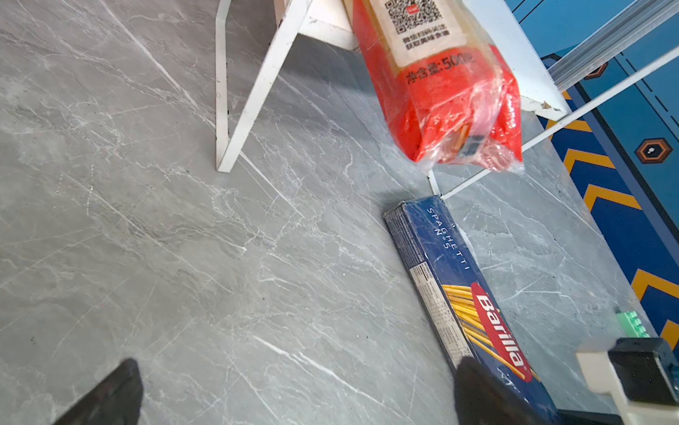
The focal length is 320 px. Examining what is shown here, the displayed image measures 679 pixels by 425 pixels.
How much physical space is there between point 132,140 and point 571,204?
710 mm

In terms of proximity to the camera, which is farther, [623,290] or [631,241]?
[631,241]

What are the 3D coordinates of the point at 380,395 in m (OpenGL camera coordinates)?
(0.032, -0.143, -0.287)

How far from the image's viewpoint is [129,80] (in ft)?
0.903

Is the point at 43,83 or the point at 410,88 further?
the point at 43,83

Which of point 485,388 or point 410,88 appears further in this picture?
point 410,88

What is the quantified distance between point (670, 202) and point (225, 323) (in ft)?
2.529

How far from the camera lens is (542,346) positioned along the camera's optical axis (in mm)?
429

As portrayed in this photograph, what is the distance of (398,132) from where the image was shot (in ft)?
0.543

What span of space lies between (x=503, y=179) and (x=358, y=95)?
27.7 cm

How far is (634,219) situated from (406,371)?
2.017 ft

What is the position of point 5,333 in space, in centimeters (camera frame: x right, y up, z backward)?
(-20.0, -6.8, -17.3)

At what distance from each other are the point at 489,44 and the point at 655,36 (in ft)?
2.420

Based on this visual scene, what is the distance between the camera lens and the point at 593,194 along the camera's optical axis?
0.723m

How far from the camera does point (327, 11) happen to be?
186 mm

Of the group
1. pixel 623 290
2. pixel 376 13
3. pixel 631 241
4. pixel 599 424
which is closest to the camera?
pixel 376 13

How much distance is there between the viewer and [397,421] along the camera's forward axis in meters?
0.286

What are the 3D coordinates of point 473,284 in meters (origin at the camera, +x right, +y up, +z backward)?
(0.129, -0.065, -0.341)

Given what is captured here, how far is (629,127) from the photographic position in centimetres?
68.0

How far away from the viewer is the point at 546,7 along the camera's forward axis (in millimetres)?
616

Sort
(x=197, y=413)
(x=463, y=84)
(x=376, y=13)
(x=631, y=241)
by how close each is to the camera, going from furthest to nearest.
(x=631, y=241) → (x=197, y=413) → (x=376, y=13) → (x=463, y=84)

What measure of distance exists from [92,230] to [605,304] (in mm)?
674

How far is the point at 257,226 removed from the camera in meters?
0.287
